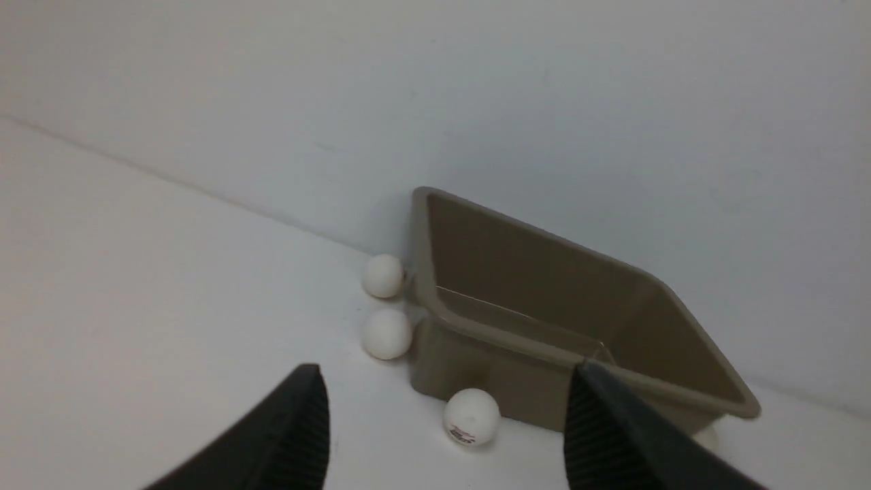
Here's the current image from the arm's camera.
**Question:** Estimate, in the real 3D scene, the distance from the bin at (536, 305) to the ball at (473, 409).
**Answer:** 23.3 centimetres

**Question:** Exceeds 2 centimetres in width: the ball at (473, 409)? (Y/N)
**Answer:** Y

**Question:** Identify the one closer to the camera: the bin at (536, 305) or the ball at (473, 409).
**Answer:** the ball

